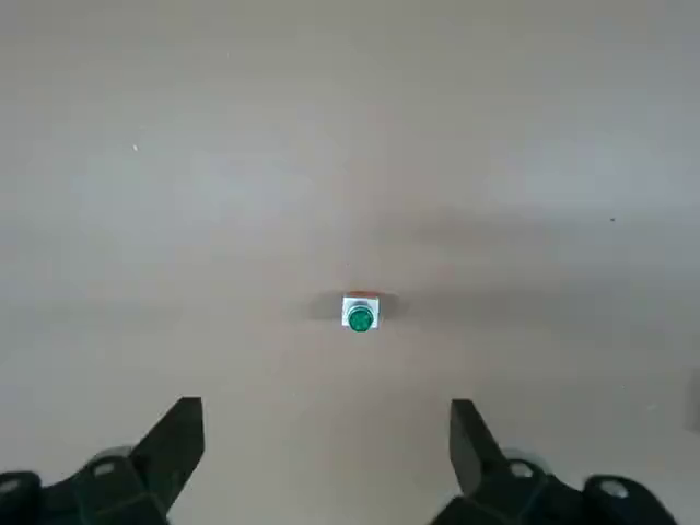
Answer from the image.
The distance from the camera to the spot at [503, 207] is 47.1 centimeters.
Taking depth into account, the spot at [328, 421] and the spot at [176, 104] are 40.0 centimeters apart.
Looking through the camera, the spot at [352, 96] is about 45.6 centimeters away.
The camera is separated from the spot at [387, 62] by 45.1 centimeters.
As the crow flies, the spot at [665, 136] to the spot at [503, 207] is 19.0 centimeters.
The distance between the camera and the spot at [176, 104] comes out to 45.9 centimeters.
